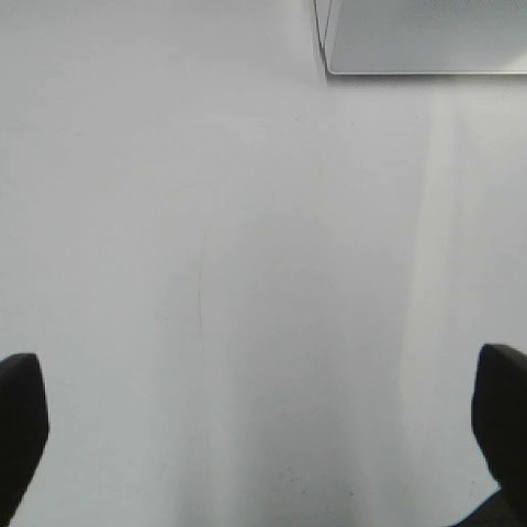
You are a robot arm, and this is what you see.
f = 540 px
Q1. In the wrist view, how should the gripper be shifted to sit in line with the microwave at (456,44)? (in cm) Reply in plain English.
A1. Approximately 16.8 cm right and 6.3 cm up.

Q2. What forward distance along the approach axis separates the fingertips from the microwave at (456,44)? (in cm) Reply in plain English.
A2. Roughly 36.5 cm ahead of the tips.

